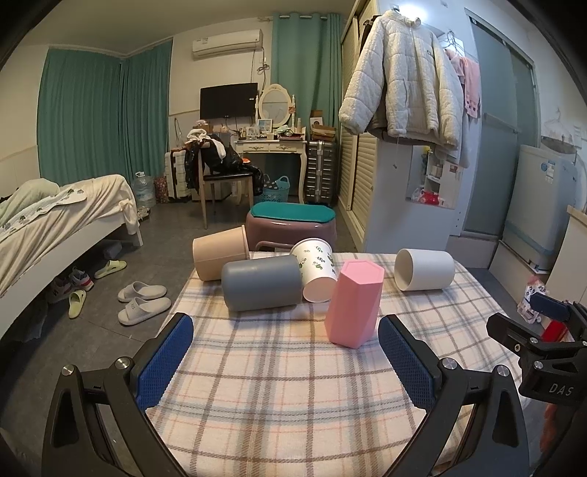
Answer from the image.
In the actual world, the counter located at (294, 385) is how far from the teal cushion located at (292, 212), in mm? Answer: 678 mm
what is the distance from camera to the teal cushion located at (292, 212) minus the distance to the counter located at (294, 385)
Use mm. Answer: 615 mm
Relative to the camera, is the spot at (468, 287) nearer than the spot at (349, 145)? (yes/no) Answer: yes
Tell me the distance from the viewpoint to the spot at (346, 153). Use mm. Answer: 2064 mm
